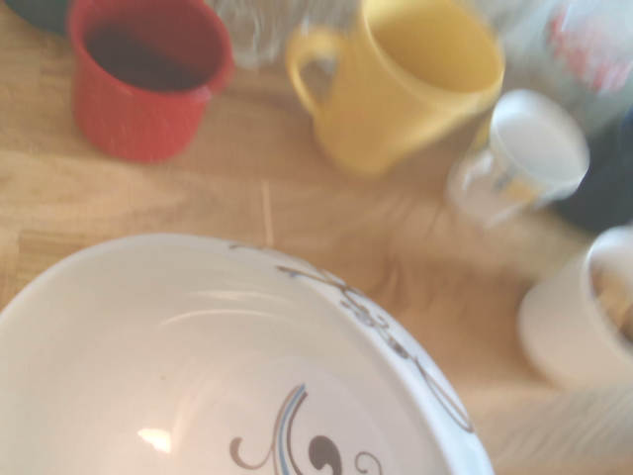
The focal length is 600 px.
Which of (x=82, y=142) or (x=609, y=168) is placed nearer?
(x=82, y=142)

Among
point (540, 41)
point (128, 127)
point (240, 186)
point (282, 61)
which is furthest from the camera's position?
point (540, 41)

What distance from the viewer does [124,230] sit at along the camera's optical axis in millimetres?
359

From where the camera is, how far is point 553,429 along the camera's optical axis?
0.41 meters

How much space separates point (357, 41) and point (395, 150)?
0.09 meters

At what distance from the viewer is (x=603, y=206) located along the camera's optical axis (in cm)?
49.4

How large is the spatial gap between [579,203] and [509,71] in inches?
5.73

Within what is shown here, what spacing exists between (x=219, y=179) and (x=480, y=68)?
19.1 cm

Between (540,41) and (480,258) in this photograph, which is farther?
(540,41)

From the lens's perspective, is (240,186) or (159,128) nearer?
(159,128)

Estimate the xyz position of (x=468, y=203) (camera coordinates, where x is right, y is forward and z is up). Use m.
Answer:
(0.115, 0.461, 0.022)

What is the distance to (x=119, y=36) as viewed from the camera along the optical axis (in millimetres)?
367

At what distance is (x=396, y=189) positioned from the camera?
0.46m

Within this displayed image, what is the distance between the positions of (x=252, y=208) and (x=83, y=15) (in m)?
0.15

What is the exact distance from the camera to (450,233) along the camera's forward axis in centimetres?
46.1

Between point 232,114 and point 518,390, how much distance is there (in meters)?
0.28

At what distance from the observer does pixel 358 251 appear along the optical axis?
0.42 m

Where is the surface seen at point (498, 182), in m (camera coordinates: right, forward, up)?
(0.127, 0.424, 0.035)

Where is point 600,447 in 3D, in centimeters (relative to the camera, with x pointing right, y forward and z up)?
(19.5, 41.8, -14.9)

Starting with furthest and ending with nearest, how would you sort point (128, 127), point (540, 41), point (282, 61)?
point (540, 41) > point (282, 61) > point (128, 127)

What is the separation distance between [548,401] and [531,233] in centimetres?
14.0

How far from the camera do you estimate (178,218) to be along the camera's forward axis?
1.235 feet

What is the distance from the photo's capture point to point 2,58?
37.8 centimetres
